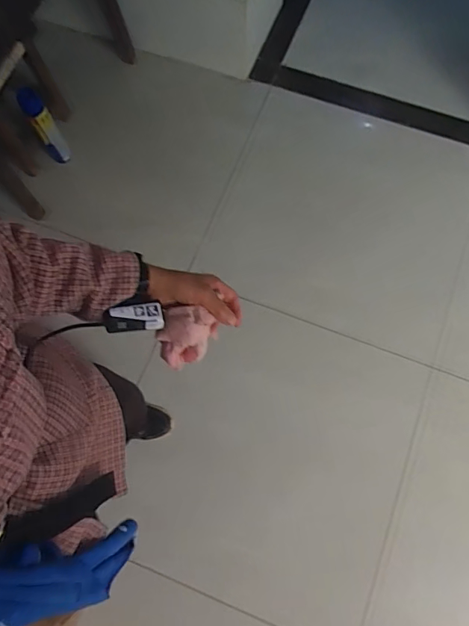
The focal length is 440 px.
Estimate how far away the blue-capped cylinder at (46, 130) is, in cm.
141.7
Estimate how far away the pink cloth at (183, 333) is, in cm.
59.7
